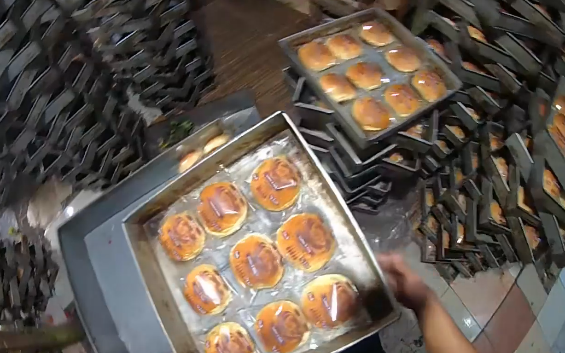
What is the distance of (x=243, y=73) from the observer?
6.221ft

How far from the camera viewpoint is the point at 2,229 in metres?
1.623

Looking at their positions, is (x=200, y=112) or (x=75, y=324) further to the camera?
(x=200, y=112)

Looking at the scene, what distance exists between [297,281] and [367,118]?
1.437 feet

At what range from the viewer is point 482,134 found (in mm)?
976

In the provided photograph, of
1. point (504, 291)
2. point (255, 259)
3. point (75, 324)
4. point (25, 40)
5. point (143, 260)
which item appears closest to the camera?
point (255, 259)

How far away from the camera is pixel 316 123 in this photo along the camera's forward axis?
939 millimetres

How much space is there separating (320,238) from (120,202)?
689 millimetres

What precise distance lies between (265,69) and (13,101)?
1586 mm

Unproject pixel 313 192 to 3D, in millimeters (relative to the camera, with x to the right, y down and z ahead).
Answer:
(58, 30, 522)

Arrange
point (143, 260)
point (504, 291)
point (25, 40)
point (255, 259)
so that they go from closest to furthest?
point (255, 259), point (143, 260), point (25, 40), point (504, 291)

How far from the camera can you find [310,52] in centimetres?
78.0

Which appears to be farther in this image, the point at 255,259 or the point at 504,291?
the point at 504,291

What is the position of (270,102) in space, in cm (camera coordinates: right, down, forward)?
(-7.1, -46.2, 172.4)

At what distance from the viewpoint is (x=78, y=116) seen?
953 millimetres

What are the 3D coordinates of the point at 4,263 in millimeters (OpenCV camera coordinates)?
(-1700, 485, 1033)

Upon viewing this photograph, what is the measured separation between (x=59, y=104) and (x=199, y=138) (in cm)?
69.0

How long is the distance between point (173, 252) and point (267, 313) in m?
0.230

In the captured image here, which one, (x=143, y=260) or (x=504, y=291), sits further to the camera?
(x=504, y=291)

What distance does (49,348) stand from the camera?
1.023m

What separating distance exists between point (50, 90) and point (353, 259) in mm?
1209

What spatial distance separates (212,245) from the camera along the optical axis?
1.772 feet

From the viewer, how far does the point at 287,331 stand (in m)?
0.433
